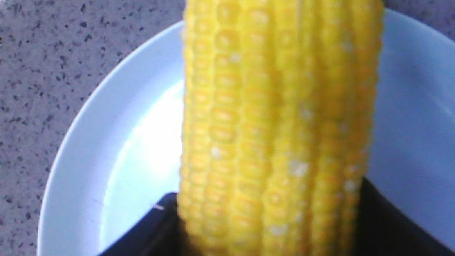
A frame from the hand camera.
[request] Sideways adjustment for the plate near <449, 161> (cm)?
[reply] 7 cm right.
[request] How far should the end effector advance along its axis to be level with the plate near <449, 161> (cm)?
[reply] About 4 cm.
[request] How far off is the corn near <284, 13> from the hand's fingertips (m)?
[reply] About 0.06 m.
